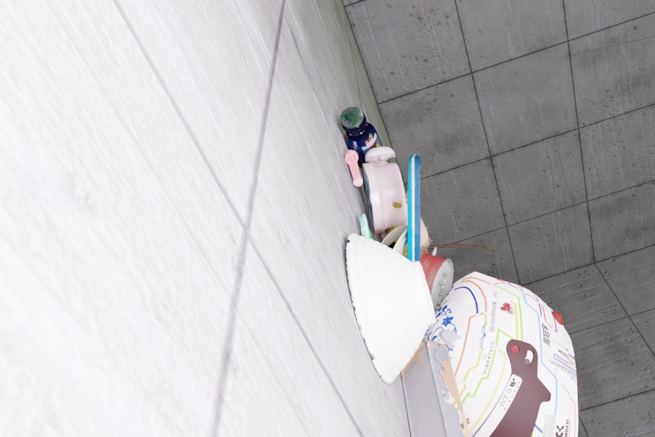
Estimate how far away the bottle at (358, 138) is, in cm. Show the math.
Opposite edges: (343, 110), (371, 148)
Actual span: about 8.2 cm
Apparent span = sqrt((371 - 343)^2 + (148 - 110)^2) = 47 px
Focal length: about 580 px
Depth = focal length * actual span / apparent span = 580 * 8.2 / 47 = 101.2 cm
